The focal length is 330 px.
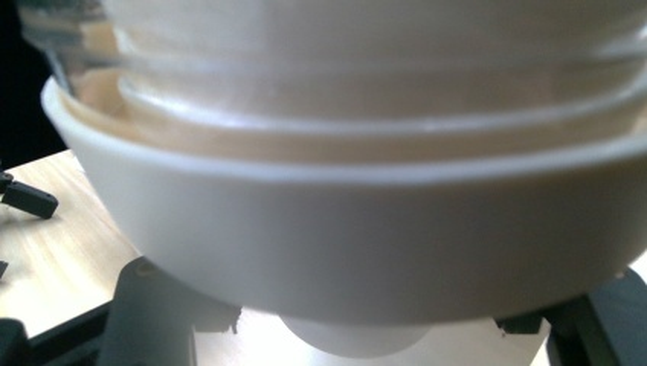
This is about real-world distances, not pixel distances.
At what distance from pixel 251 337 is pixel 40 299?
17.1 cm

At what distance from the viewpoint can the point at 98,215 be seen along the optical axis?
335mm

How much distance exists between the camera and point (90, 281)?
261 mm

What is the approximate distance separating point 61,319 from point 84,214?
13.7 cm

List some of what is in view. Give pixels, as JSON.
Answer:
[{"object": "dispenser collar", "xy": [366, 229]}]

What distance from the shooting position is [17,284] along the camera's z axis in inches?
10.31

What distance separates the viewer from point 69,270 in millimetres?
272

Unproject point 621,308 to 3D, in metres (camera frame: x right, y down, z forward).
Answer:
(0.053, 0.023, 0.059)

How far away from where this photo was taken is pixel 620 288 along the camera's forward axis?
6.3 centimetres

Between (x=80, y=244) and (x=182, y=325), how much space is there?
0.311 metres

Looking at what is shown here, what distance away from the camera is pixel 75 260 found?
0.925 feet

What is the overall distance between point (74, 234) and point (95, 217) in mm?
25

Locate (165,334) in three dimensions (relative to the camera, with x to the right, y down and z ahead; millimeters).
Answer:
(-27, 26, 56)

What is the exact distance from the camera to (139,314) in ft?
0.195

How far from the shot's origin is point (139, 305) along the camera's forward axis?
62 mm
